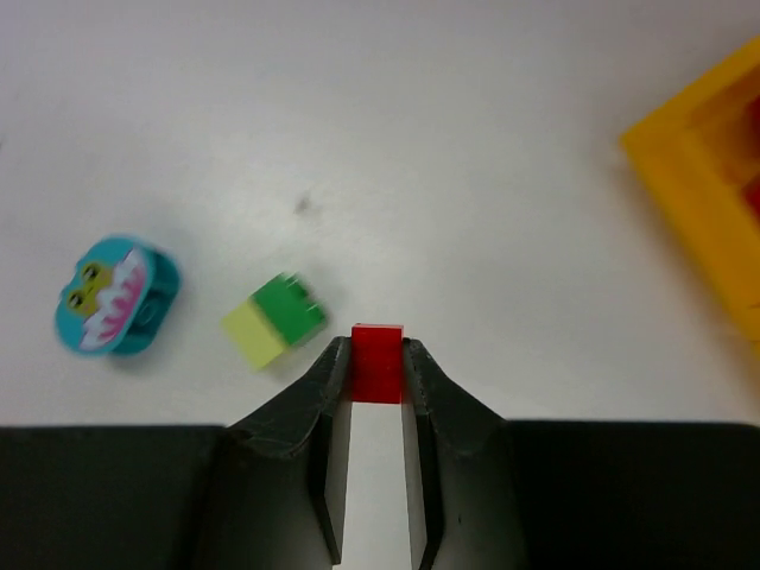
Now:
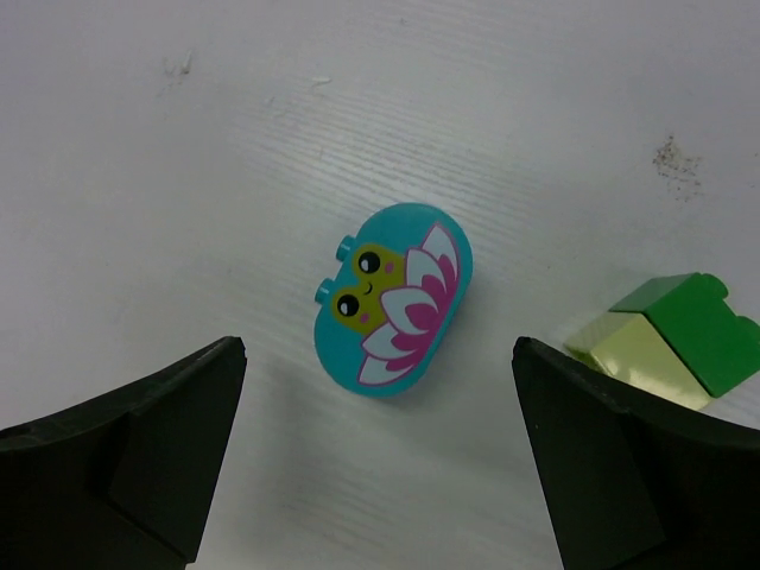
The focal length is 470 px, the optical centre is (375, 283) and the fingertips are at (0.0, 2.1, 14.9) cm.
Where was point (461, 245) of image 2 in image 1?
[154, 261]
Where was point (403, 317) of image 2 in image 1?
[110, 305]
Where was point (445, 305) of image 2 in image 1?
[136, 297]
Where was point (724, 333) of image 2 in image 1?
[291, 306]
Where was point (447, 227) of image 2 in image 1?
[141, 250]
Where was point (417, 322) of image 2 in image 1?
[118, 308]
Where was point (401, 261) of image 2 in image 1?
[110, 271]
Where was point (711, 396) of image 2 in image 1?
[285, 345]
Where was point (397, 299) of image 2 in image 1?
[107, 294]
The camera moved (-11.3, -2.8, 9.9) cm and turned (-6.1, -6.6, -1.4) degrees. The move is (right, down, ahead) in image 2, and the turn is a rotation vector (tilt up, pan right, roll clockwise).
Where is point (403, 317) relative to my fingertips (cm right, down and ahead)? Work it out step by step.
Same point in image 1: (110, 305)
Lens distortion: small
With the camera's turn undone = (110, 305) rotated by (6.1, 6.6, 1.4) degrees = (177, 250)
Parallax in x = 177 − 403 = -226 px
Pixels from centre = 177 − 375 = -198 px
Depth = (focal length × move right − pixels from centre × move ahead) ÷ parallax = (470 × (-11.3) − (-198) × 9.9) ÷ (-226) = (-5311 − (-1960.2)) ÷ (-226) = -3350.8 ÷ (-226) = 14.8 cm
Right of the camera = (x − centre x) × depth ÷ focal length = (403 − 375) × 14.8 ÷ 470 = 0.9 cm
Down from the camera = (y − centre y) × depth ÷ focal length = (317 − 283) × 14.8 ÷ 470 = 1.1 cm
Offset = (right, down, depth) − fingertips = (0.9, 1.1, 14.8) − (0.0, 2.1, 14.9) = (0.9, -1.0, -0.1) cm
If I closed now, would that point be between the fingertips? maybe
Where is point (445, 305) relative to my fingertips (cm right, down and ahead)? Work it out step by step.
Same point in image 1: (136, 297)
Lens distortion: small
With the camera's turn undone = (136, 297) rotated by (6.1, 6.6, 1.4) degrees = (200, 242)
Parallax in x = 200 − 445 = -245 px
Pixels from centre = 200 − 375 = -175 px
Depth = (focal length × move right − pixels from centre × move ahead) ÷ parallax = (470 × (-11.3) − (-175) × 9.9) ÷ (-245) = (-5311 − (-1732.5)) ÷ (-245) = -3578.5 ÷ (-245) = 14.6 cm
Right of the camera = (x − centre x) × depth ÷ focal length = (445 − 375) × 14.6 ÷ 470 = 2.2 cm
Down from the camera = (y − centre y) × depth ÷ focal length = (305 − 283) × 14.6 ÷ 470 = 0.7 cm
Offset = (right, down, depth) − fingertips = (2.2, 0.7, 14.6) − (0.0, 2.1, 14.9) = (2.2, -1.4, -0.3) cm
If I closed now, would that point be between the fingertips? maybe
